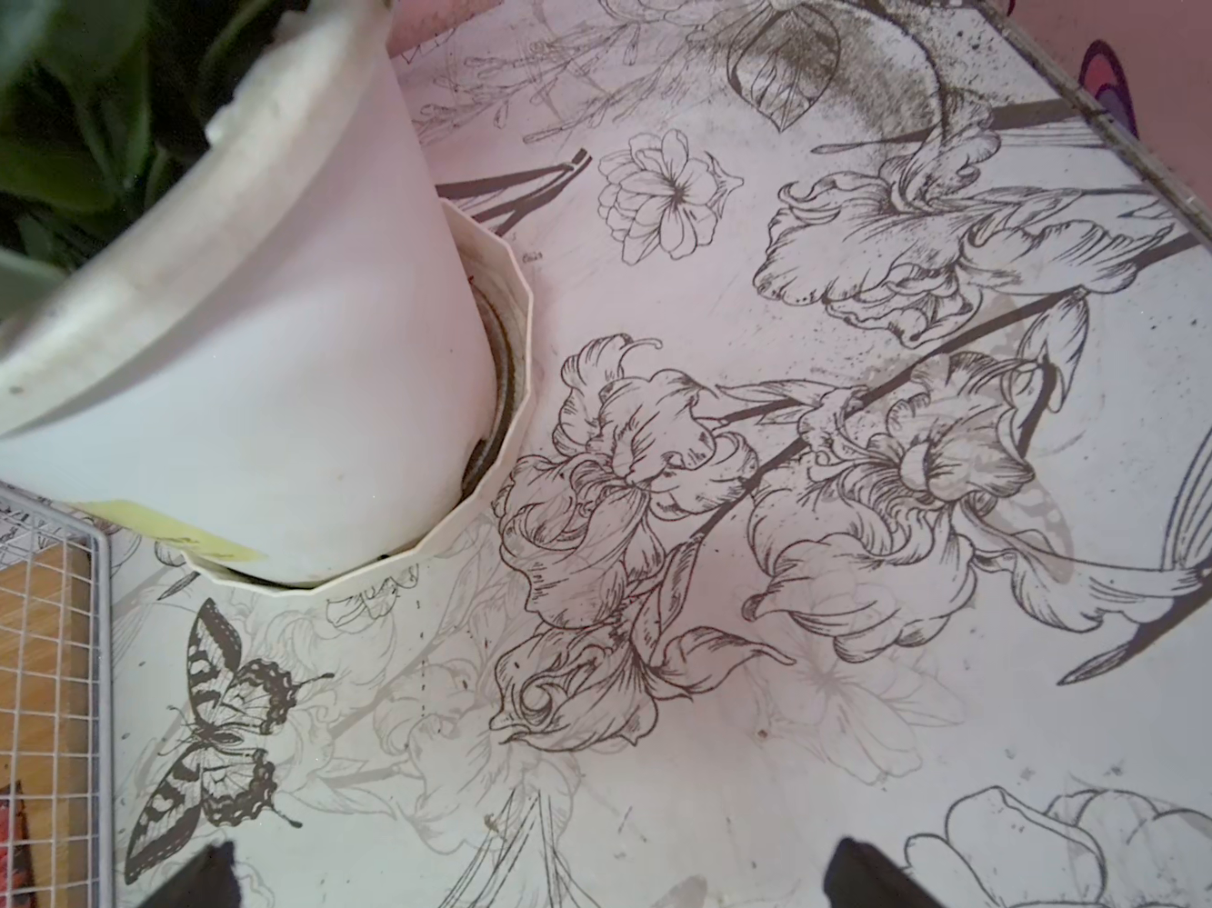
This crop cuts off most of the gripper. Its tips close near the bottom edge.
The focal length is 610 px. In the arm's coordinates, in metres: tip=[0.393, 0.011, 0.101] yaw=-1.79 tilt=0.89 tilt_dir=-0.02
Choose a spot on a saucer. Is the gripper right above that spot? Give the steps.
Saucer: pixel (511, 312)
Going straight down, the gripper lands at: (608, 855)
Error right in the picture ≈ -0.028 m
Error up in the picture ≈ 0.177 m
Picture right, in the arm's axes = (cos(yaw), sin(yaw)) = (cos(-1.79), sin(-1.79)) = (-0.217, -0.976)
Picture up, in the arm's axes = (-sin(yaw), cos(yaw)) = (0.976, -0.217)
Move = error right × picture right + error up × picture up = -0.028 × (-0.217, -0.976) + 0.177 × (0.976, -0.217) = (0.179, -0.011) m
New position = tip + move = (0.393, 0.011) + (0.179, -0.011) = (0.572, 0.000) m
Length of the move = √(0.179² + (-0.011)²) = 0.179 m
Lined up (within 0.02 m)? 0.179 ≥ 0.02, so no
